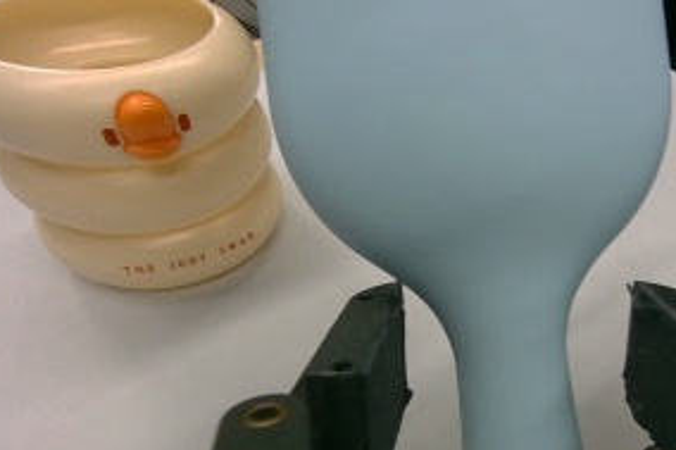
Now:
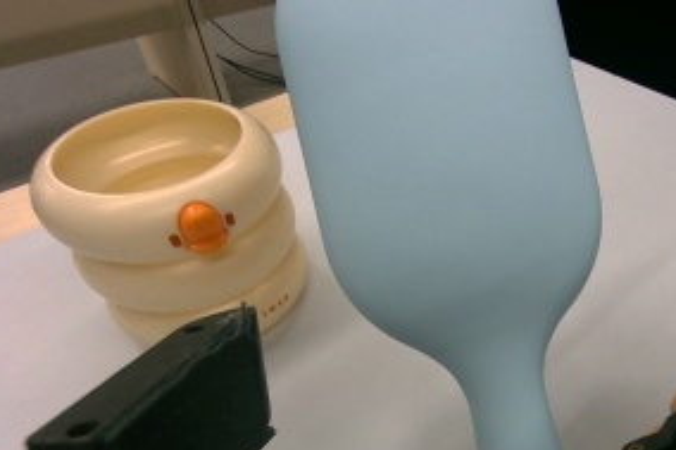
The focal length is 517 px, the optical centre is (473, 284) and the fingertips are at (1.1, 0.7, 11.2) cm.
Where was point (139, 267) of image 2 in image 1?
[66, 170]
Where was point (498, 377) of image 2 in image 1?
[503, 326]
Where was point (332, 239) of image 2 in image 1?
[286, 112]
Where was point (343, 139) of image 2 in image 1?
out of view
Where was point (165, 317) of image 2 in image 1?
[104, 240]
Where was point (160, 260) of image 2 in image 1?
[95, 164]
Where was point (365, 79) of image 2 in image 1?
out of view
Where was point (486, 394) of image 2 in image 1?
[484, 347]
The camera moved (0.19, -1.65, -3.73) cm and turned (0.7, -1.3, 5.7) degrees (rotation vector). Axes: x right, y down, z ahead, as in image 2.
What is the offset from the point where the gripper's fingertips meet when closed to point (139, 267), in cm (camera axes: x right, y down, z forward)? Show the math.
Match in image 1: (66, 170)
Lens distortion: small
Corrected for the turn = (66, 170) rotated by (-0.7, 1.3, -5.7) degrees = (77, 218)
Disparity in x = 77 - 139 = -62 px
Pixels from centre = 77 - 473 = -396 px
Depth = (focal length · move right - pixels from centre · move ahead) / disparity = (517 · 0.19 - (-396) · (-3.73)) / (-62) = (98.23 - 1477.08) / (-62) = -1378.85 / (-62) = 22.2 cm
Right of the camera ≈ -14.5 cm
Down from the camera ≈ -0.7 cm
From the fingertips = (right, down, depth) - fingertips = (-14.5, -0.7, 22.2) - (1.1, 0.7, 11.2) = (-15.6, -1.4, 11.0) cm
Would closing now pinch that exact spot? no
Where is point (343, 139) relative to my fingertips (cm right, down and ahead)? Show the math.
Match in image 1: out of view, so can't triangulate
Estimated depth ≈ 11.9 cm
Right of the camera = (x - centre x) · depth / focal length = (343 - 473) · 11.9 / 517 = -3.0 cm
Down from the camera = (y - centre y) · depth / focal length = (139 - 284) · 11.9 / 517 = -3.3 cm
From the fingertips = (right, down, depth) - fingertips = (-3.0, -3.3, 11.9) - (1.1, 0.7, 11.2) = (-4.1, -4.0, 0.7) cm
Would closing now pinch that exact spot? no
